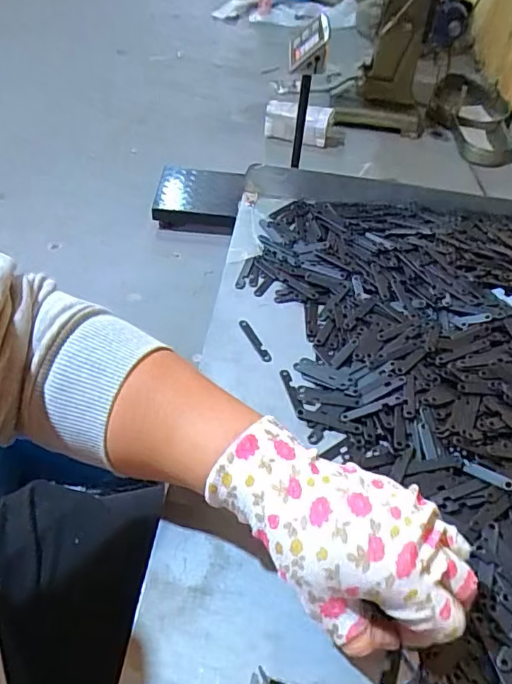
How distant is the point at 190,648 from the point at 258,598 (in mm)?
48

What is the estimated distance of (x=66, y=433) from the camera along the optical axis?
12.72 inches

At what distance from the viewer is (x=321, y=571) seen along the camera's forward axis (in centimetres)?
27.1

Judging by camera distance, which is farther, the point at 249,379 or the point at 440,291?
the point at 440,291

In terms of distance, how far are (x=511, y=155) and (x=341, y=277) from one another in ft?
7.630

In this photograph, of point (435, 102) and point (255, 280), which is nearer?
point (255, 280)

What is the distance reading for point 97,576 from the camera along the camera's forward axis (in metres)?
0.512

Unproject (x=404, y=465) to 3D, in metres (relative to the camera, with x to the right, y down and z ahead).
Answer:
(0.109, 0.091, 0.395)

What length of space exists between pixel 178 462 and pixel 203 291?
144.5cm

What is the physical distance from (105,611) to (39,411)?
281 mm

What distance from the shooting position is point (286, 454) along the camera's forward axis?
0.299 meters

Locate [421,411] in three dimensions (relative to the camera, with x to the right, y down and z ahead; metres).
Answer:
(0.129, 0.054, 0.419)

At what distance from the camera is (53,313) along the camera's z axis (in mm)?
331

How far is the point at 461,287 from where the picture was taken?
51.3 cm

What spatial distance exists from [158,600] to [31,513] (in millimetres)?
275

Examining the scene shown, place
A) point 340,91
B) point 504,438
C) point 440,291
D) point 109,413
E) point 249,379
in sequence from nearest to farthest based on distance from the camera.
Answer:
point 109,413
point 504,438
point 249,379
point 440,291
point 340,91

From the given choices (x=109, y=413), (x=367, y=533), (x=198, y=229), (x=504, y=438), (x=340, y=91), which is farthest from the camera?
(x=340, y=91)

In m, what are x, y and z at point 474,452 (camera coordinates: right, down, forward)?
(0.159, 0.081, 0.393)

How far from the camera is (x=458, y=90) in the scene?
8.104 ft

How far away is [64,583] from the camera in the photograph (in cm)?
50.0

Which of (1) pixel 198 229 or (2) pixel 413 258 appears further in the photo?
(1) pixel 198 229

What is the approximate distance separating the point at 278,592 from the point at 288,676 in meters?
0.045

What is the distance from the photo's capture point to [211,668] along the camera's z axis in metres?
0.302
